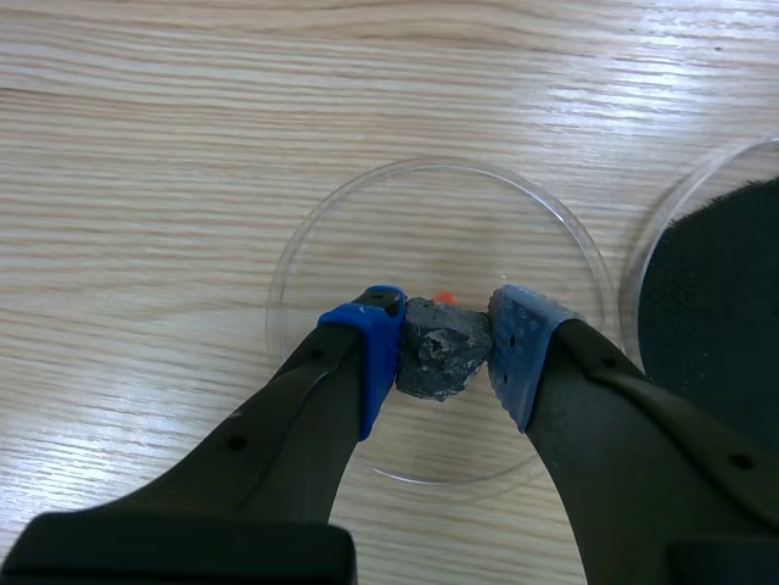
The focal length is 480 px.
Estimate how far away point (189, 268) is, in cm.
14.6
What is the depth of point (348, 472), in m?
0.147
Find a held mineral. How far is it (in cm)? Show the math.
Location: (438, 354)
Endpoints: (435, 398), (452, 305)
Size in pixels = √((452 − 435)² + (398 − 305)²) = 95 px
True size ≈ 2.7 cm
Distance = focal length × true size ÷ size in pixels = 480 × 2.7 ÷ 95 = 13.6 cm
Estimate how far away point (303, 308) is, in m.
0.143
